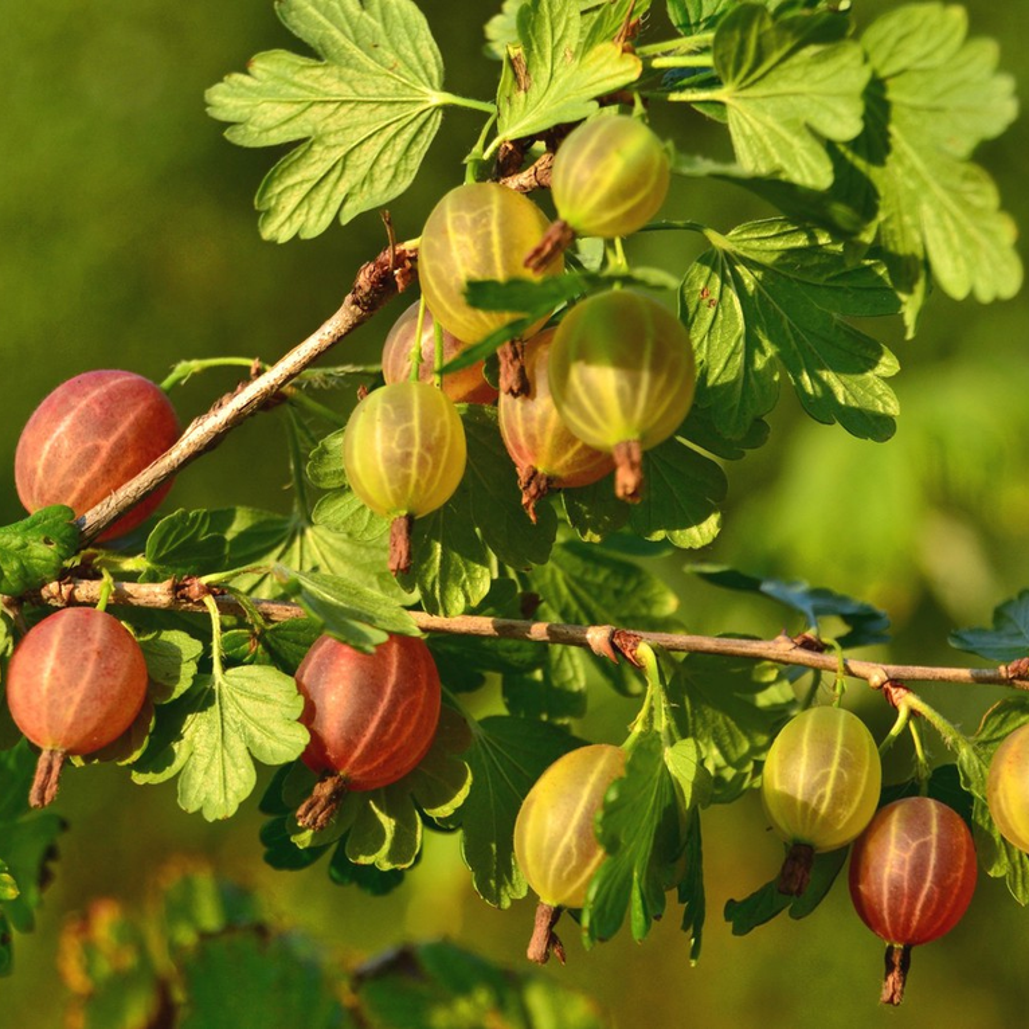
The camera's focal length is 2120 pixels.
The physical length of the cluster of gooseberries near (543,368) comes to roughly 2.1 inches.
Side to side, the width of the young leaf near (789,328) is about 1.1 inches.
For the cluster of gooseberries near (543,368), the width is 1.2 inches.
